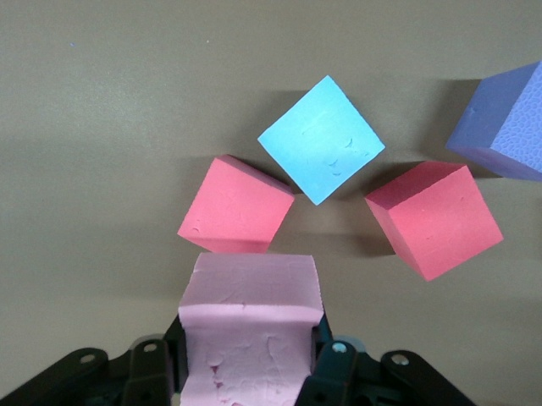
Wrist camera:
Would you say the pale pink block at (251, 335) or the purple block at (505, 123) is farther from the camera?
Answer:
The purple block is deeper.
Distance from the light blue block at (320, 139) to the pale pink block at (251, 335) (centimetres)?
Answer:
13.2 centimetres
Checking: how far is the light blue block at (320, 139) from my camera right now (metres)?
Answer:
About 0.213 metres from the camera.
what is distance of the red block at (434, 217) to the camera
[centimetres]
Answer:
The red block at (434, 217) sits about 22.3 centimetres away.
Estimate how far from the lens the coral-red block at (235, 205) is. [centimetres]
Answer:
Somewhere near 22.0 centimetres.
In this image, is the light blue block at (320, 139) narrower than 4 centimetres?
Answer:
No
